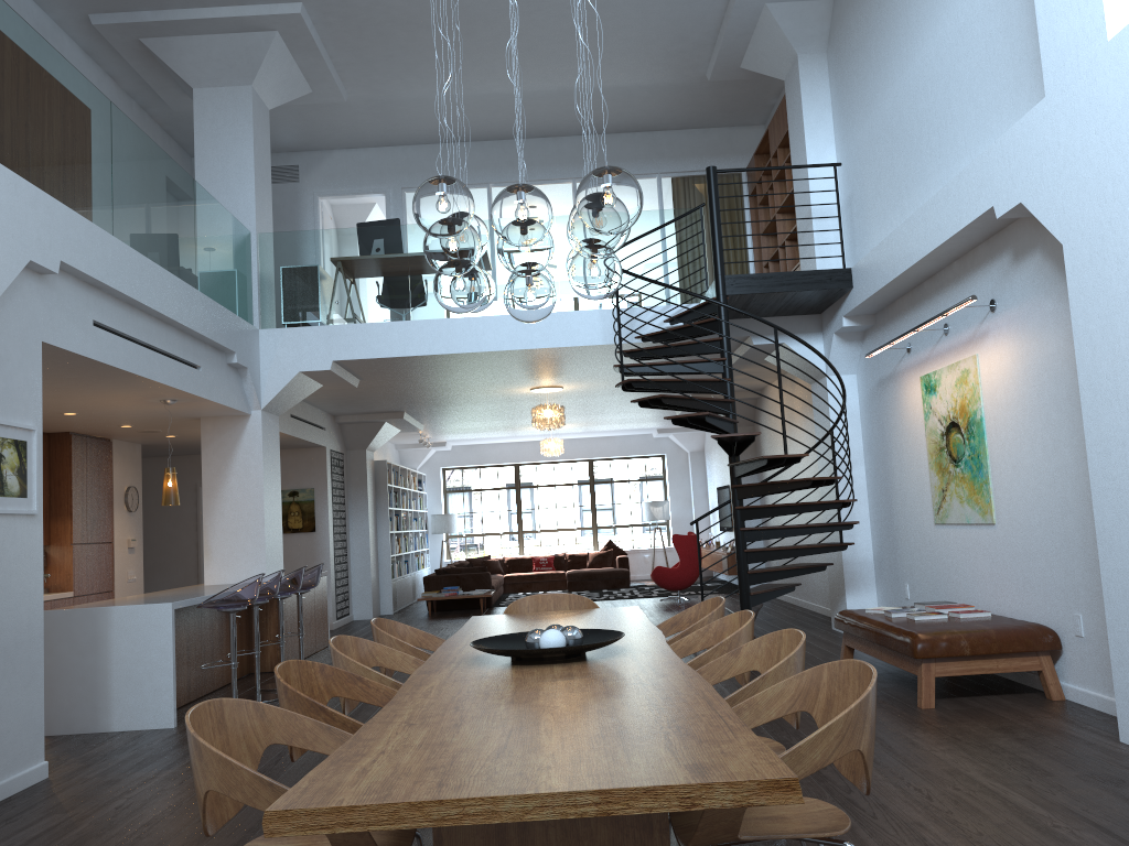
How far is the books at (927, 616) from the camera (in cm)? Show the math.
Edge pixels: (906, 616), (948, 616)
True size: about 28.6 cm
Size in the image = 948 - 906 = 42 px
Focal length: about 980 px
Depth = focal length * true size / size in the image = 980 * 28.6 / 42 = 667.3 cm
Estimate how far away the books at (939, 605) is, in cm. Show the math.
Edge pixels: (914, 605), (959, 603)
True size: about 33.7 cm
Size in the image = sqrt((959 - 914)^2 + (605 - 603)^2) = 45 px
Depth = focal length * true size / size in the image = 980 * 33.7 / 45 = 733.9 cm
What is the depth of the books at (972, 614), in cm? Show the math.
Edge pixels: (948, 614), (991, 614)
True size: about 29.4 cm
Size in the image = 991 - 948 = 43 px
Depth = focal length * true size / size in the image = 980 * 29.4 / 43 = 670.0 cm
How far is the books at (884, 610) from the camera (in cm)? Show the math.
Edge pixels: (865, 610), (900, 608)
True size: about 26.3 cm
Size in the image = sqrt((900 - 865)^2 + (610 - 608)^2) = 35 px
Depth = focal length * true size / size in the image = 980 * 26.3 / 35 = 736.4 cm
